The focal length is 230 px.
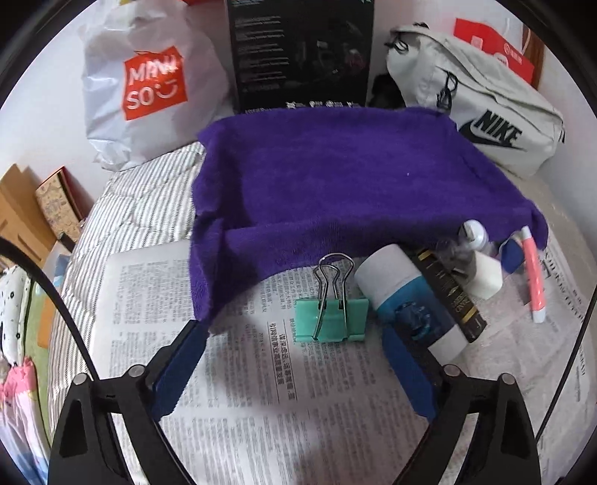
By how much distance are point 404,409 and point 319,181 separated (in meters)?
0.20

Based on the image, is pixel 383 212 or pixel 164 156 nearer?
pixel 383 212

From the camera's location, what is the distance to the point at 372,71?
321mm

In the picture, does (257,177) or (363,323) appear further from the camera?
(257,177)

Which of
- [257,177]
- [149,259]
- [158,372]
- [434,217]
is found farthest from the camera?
[257,177]

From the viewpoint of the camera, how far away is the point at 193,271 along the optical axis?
0.393ft

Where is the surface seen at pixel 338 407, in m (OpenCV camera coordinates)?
(0.024, 0.083, 0.107)

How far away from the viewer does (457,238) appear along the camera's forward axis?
0.14 meters

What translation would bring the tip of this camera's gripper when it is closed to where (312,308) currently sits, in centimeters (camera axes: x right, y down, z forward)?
(1.0, -0.7, -0.6)

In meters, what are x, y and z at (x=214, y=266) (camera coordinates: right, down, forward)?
(-0.043, 0.004, 0.117)

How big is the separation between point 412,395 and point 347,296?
83 millimetres

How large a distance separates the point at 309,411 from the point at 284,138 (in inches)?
10.76

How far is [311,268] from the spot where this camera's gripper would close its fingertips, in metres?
0.04

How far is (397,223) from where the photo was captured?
13.6 centimetres

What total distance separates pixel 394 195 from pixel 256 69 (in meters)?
0.27

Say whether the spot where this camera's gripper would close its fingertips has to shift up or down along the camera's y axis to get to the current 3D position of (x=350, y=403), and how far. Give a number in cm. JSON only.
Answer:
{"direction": "down", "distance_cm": 4.6}

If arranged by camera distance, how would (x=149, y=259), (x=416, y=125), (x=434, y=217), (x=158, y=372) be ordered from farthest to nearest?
1. (x=416, y=125)
2. (x=149, y=259)
3. (x=434, y=217)
4. (x=158, y=372)

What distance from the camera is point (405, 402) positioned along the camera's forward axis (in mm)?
104

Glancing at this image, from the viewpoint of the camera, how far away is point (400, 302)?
0.11 meters

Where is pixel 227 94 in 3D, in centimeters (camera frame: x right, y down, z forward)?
(-10.3, -24.9, 27.1)

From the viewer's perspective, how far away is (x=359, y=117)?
0.831 ft

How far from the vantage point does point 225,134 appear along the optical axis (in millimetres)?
223

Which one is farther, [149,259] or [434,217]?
[149,259]

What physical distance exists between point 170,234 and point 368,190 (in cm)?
18.6

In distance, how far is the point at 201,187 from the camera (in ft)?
0.52

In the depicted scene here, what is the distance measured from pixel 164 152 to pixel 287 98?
0.20 m

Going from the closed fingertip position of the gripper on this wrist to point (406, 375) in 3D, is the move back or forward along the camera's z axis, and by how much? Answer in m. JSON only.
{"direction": "back", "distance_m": 0.052}
